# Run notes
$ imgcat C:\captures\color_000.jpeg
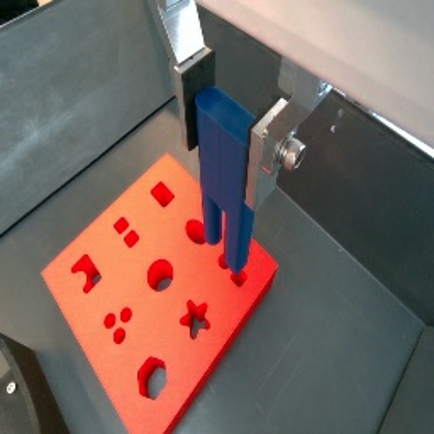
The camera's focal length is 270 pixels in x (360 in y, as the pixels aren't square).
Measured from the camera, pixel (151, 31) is 21.5 inches away.
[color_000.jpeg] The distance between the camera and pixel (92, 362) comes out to 12.1 inches.
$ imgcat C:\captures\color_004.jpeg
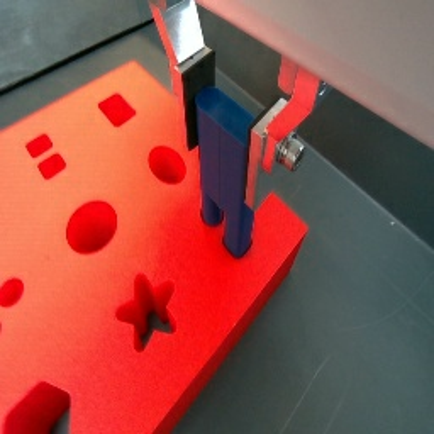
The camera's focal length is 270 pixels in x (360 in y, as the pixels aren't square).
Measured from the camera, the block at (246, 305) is 6.7 inches away.
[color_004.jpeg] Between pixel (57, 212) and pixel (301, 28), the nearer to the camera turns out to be pixel (301, 28).
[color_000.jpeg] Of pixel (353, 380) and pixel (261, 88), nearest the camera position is pixel (353, 380).
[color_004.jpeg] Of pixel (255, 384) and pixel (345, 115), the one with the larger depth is pixel (345, 115).
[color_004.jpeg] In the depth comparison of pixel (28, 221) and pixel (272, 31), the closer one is pixel (272, 31).
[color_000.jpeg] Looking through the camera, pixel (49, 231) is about 17.3 inches away.
